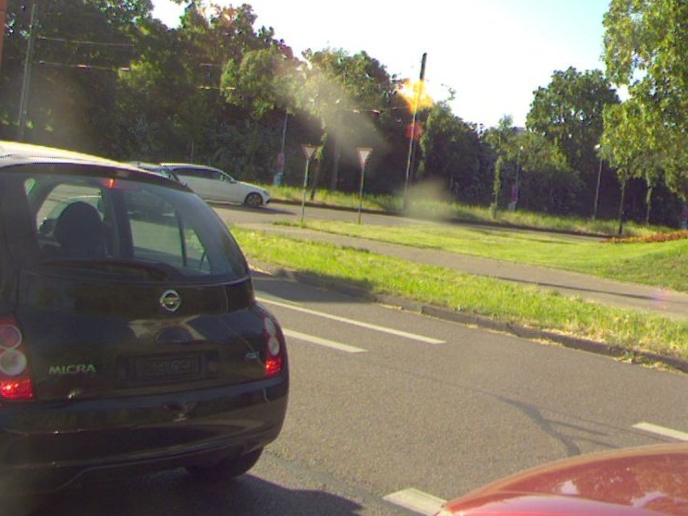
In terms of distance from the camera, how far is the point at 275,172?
254 ft

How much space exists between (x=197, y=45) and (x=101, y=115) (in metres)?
10.6

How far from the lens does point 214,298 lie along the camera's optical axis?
424cm

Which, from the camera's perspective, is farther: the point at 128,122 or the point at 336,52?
the point at 128,122

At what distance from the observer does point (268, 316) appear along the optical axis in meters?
4.75

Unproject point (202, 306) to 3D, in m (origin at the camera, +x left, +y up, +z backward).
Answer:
(0.60, -0.20, -4.26)

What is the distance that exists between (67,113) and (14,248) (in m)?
73.8

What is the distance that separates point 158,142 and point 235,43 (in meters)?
11.6

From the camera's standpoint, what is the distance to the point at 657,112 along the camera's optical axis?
19.3 m

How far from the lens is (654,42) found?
19964 mm

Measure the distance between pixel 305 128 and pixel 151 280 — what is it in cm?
7536

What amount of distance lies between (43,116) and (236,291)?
70517mm

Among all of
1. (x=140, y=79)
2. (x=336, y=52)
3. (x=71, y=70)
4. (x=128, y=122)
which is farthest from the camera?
(x=140, y=79)

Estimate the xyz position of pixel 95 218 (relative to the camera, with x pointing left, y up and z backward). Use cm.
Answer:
(118, 19, -481)

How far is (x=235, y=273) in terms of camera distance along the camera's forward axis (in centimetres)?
457

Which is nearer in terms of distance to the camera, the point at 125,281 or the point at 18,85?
the point at 125,281

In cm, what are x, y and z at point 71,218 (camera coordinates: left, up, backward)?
(133, 20, -498)

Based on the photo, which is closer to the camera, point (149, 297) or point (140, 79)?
point (149, 297)

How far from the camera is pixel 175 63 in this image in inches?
3010

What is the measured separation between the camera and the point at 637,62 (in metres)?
24.5

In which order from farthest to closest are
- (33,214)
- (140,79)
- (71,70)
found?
1. (140,79)
2. (71,70)
3. (33,214)

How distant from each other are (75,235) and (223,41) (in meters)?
73.9

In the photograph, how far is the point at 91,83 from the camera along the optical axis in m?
68.3
